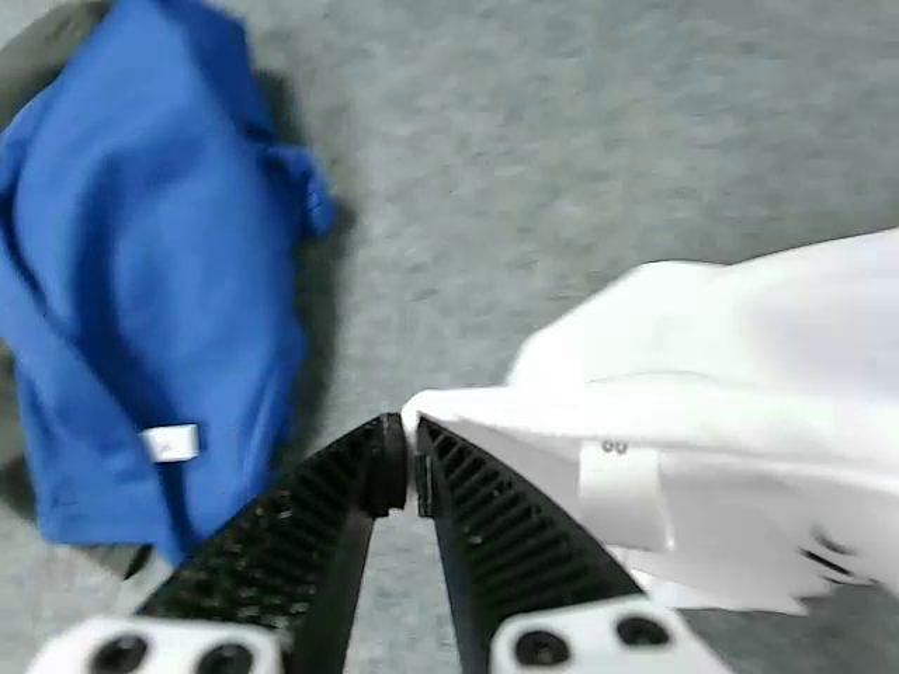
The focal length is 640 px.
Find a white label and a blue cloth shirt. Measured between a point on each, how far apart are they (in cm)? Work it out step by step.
White label: pixel (172, 443), depth ~ 24.3 cm
Blue cloth shirt: pixel (141, 281), depth ~ 24.7 cm
Gap in the image plane ~ 6.3 cm
Depth gap = 24.7 - 24.3 = 0.4 cm
Distance = sqrt(gap in the image plane**2 + depth gap**2) = sqrt(6.3**2 + 0.4**2) = 6.3 cm
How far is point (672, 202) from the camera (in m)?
0.275
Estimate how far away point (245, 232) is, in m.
0.243
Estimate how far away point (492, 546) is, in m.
0.091
